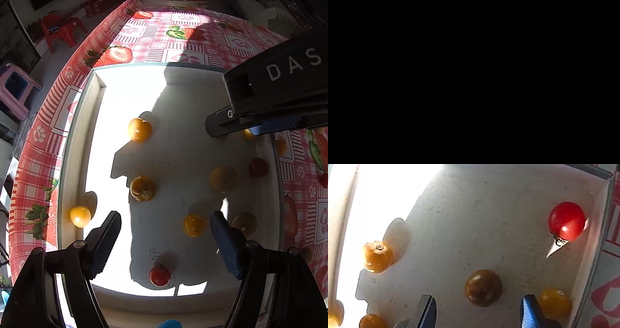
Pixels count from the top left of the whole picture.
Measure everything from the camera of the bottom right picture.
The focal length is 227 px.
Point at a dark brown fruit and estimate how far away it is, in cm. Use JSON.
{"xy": [484, 287], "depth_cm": 12.9}
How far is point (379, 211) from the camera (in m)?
0.17
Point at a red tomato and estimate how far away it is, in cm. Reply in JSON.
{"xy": [566, 220], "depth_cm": 11.5}
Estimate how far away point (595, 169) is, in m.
0.10
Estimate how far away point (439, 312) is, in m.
0.15
